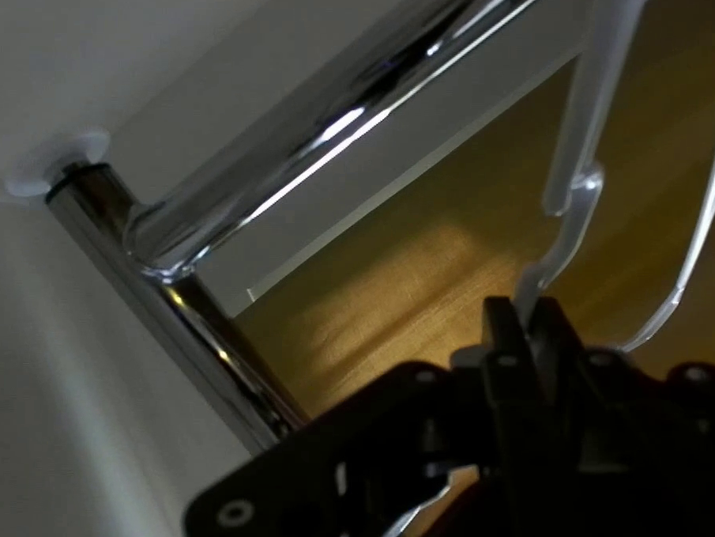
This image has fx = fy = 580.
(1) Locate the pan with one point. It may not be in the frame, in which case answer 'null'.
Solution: null
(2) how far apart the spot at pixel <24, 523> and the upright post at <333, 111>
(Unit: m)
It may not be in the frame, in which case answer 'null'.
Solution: 1.39 metres
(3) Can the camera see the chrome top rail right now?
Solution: yes
